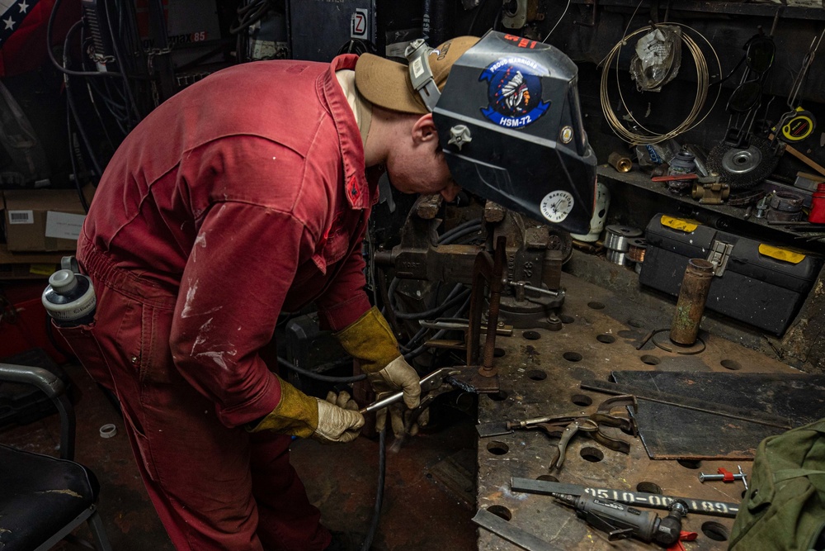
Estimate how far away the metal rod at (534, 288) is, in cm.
241.2
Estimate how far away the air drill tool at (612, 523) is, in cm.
144.9
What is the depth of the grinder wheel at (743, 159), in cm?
269.1
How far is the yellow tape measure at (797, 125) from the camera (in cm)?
254.7
